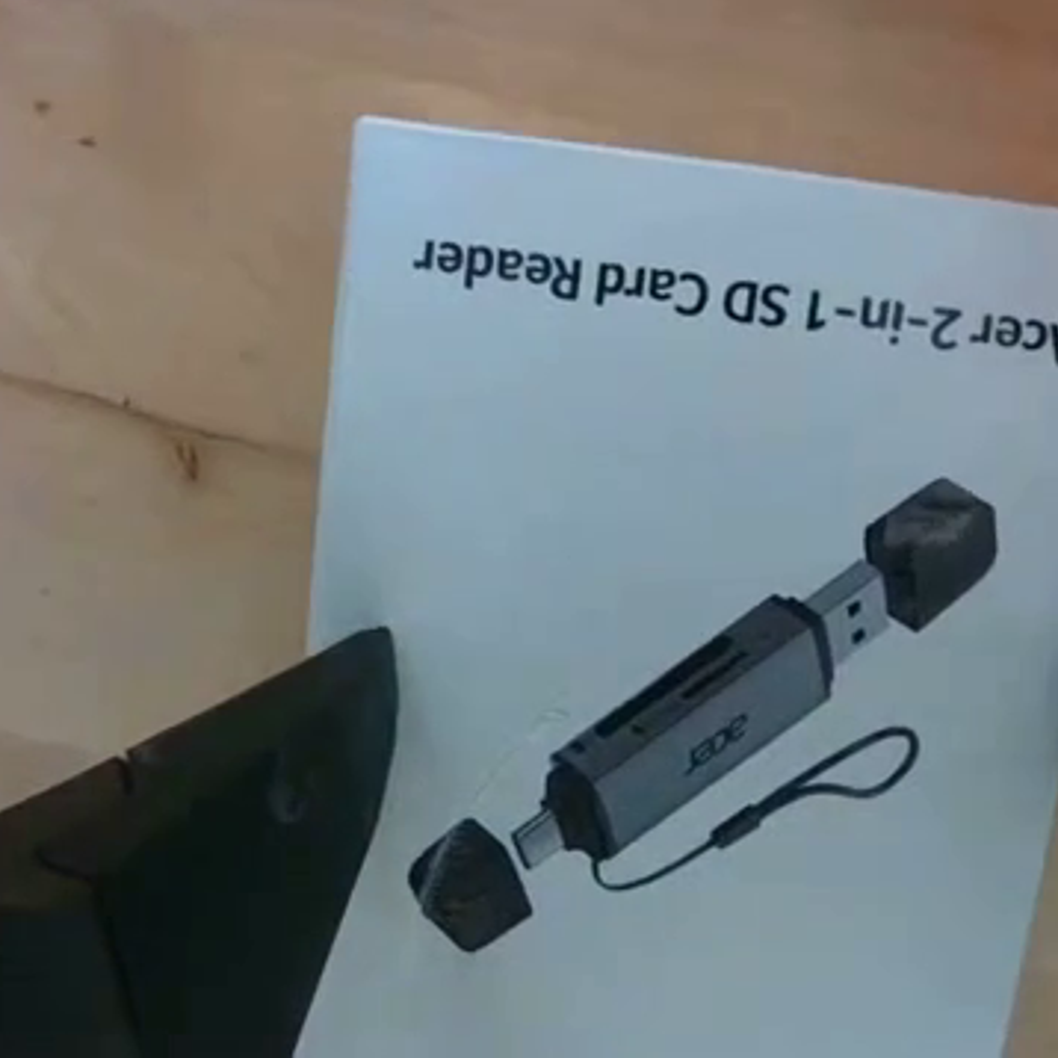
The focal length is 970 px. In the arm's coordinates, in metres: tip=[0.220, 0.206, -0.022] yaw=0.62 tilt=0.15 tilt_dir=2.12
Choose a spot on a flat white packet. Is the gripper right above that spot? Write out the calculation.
Flat white packet: pixel (725, 557)
Going straight down, the gripper lands at: (753, 689)
Error right in the image ≈ -0.003 m
Error up in the image ≈ 0.015 m
Image right, in the arm's axes = (cos(yaw), sin(yaw)) = (cos(0.62), sin(0.62)) = (0.814, 0.581)
Image up, in the arm's axes = (-sin(yaw), cos(yaw)) = (-0.581, 0.814)
Move = error right * image right + error up * image up = -0.003 * (0.814, 0.581) + 0.015 * (-0.581, 0.814) = (-0.011, 0.010) m
New position = tip + move = (0.220, 0.206) + (-0.011, 0.010) = (0.209, 0.216) m
Distance to move = sqrt((-0.011)^2 + 0.010^2) = 0.015 m
Lined up (within 0.02 m)? 0.015 < 0.02, so yes
